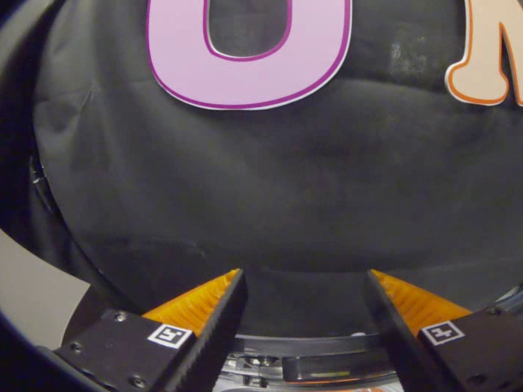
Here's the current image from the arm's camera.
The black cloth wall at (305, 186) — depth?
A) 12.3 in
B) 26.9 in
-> A) 12.3 in
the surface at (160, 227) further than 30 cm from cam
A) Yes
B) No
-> A) Yes
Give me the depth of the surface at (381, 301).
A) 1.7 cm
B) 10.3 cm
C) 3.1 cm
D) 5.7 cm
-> B) 10.3 cm
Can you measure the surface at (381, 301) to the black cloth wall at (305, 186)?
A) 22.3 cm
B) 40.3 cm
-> A) 22.3 cm
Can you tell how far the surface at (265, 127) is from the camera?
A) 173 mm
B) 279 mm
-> B) 279 mm
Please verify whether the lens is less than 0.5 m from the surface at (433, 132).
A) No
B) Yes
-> B) Yes
